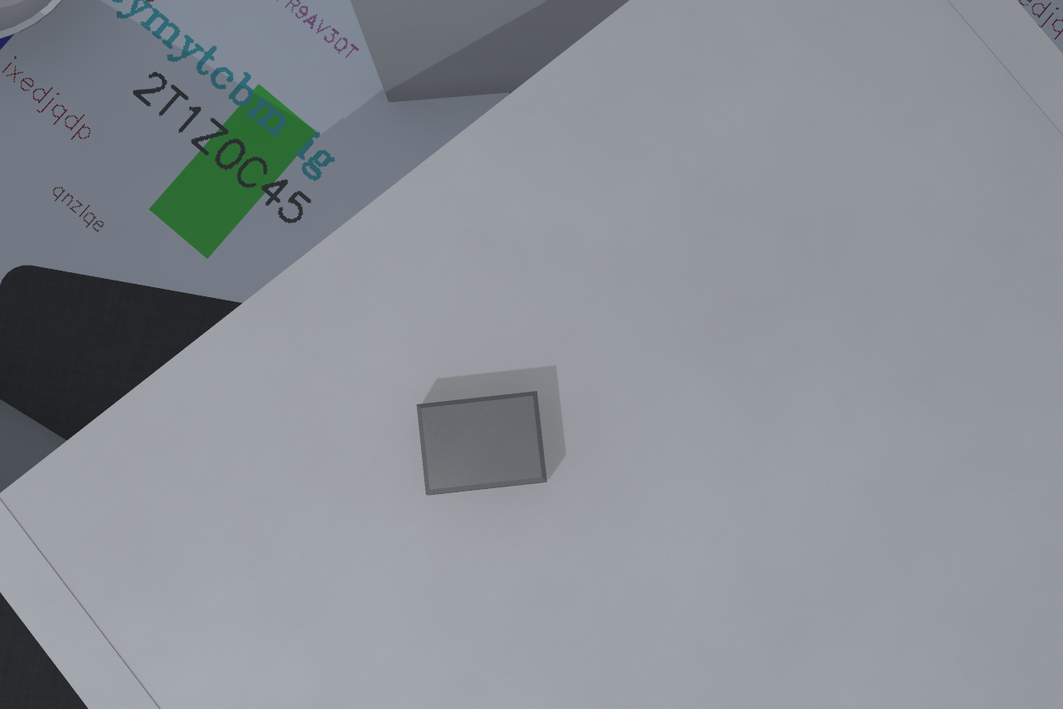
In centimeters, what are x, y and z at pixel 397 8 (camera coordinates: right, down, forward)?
(-5.0, -13.0, 59.5)

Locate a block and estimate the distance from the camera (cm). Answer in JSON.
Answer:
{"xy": [482, 442], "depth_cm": 43.8}

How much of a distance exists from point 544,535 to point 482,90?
32.0 cm

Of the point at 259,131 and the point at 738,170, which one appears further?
the point at 259,131

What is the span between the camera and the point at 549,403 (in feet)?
1.482

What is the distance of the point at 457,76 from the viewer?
0.693 meters

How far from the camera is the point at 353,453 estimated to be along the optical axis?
0.451 meters

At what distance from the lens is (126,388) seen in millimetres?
715

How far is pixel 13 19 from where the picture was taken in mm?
721

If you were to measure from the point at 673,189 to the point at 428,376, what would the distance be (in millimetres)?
89

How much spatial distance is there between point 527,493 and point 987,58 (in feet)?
0.604

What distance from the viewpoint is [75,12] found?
734 millimetres

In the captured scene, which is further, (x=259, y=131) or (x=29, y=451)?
(x=259, y=131)

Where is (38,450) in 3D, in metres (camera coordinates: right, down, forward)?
(-0.197, 0.038, 0.632)

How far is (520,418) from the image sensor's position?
0.439 m

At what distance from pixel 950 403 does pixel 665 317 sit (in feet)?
0.277

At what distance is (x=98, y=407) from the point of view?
2.344 ft

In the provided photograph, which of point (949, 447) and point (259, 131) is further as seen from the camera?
point (259, 131)
